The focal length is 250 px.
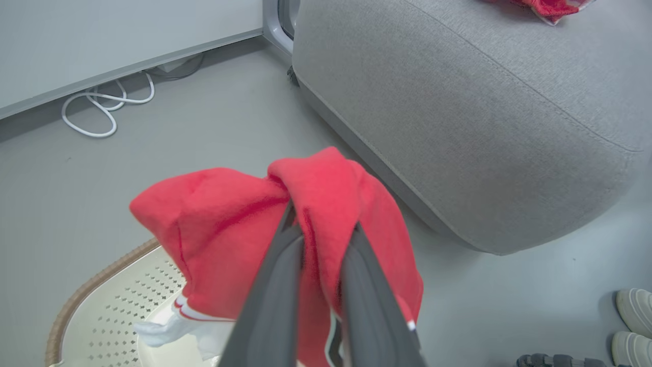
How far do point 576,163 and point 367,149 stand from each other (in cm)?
29.2

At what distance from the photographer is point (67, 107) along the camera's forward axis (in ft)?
1.735

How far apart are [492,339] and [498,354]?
0.023 m

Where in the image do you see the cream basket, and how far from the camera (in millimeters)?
(101, 316), 267 millimeters

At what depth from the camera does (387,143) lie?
417 millimetres

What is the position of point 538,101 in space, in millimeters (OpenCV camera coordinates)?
(227, -79, 259)

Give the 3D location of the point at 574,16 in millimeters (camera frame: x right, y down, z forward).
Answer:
(351, -225, 329)

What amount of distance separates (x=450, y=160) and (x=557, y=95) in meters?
0.131

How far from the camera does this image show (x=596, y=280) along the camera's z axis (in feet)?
1.717

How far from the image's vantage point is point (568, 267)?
52.6cm

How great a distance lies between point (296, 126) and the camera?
2.035 ft

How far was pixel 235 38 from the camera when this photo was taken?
2.154ft

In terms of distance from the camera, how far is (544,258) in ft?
1.734

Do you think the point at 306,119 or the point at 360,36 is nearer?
the point at 360,36

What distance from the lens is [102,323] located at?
0.883ft

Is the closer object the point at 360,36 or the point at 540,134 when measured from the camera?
the point at 540,134

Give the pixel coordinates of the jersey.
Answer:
(218,230)

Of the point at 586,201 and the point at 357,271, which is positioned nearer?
the point at 357,271

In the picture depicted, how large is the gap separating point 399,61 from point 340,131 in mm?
210
